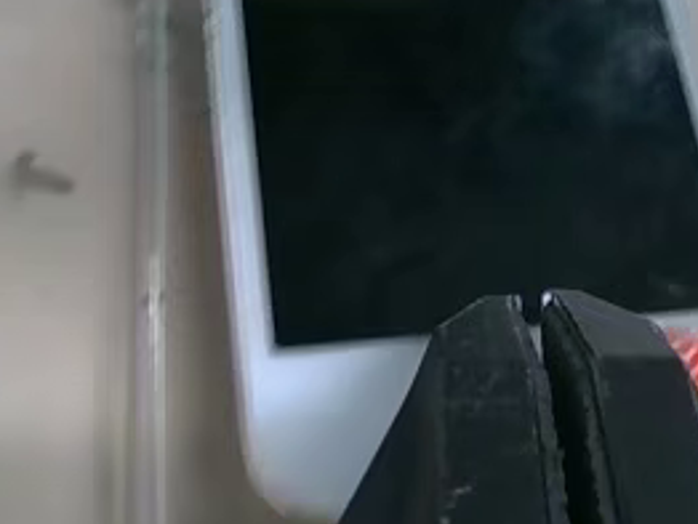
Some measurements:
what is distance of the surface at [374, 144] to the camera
about 4 inches
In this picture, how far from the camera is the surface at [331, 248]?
about 4 inches
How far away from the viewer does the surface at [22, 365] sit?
about 4 inches
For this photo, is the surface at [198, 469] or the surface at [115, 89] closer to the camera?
the surface at [198, 469]
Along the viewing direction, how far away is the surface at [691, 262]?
about 4 inches
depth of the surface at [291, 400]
about 4 inches
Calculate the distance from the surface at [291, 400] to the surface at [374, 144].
about 1 inch
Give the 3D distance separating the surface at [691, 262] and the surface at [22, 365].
about 3 inches
